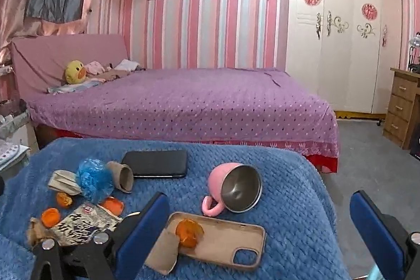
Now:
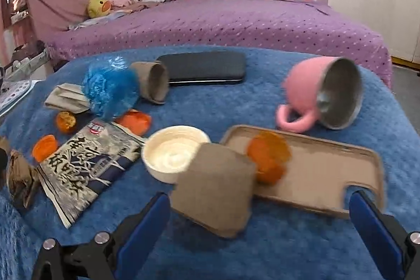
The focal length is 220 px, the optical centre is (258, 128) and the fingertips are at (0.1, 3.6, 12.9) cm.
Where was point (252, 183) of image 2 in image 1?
[177, 247]
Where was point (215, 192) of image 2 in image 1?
[158, 251]
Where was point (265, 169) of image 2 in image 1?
[184, 240]
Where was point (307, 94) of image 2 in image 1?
[217, 191]
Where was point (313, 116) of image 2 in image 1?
[222, 206]
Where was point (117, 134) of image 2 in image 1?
[102, 214]
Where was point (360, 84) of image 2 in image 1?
[257, 179]
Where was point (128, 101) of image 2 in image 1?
[107, 190]
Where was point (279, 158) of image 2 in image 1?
[194, 234]
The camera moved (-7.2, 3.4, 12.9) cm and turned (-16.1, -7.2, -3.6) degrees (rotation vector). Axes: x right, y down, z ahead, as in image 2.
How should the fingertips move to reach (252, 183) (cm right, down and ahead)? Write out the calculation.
Same point in image 1: (177, 247)
Lens distortion: too large to triangulate
Depth ~ 14.7 cm
Right of the camera ~ -0.5 cm
Down from the camera ~ 3.8 cm
From the fingertips = (right, down, depth) - fingertips = (-0.5, 3.8, 14.7) - (0.1, 3.6, 12.9) = (-0.6, 0.2, 1.8) cm
Would the fingertips close on that exact spot? no
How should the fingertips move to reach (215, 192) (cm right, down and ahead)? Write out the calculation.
Same point in image 1: (158, 251)
Lens distortion: too large to triangulate
Depth ~ 13.5 cm
Right of the camera ~ -2.7 cm
Down from the camera ~ 4.2 cm
From the fingertips = (right, down, depth) - fingertips = (-2.7, 4.2, 13.5) - (0.1, 3.6, 12.9) = (-2.8, 0.6, 0.6) cm
Would the fingertips close on that exact spot? maybe
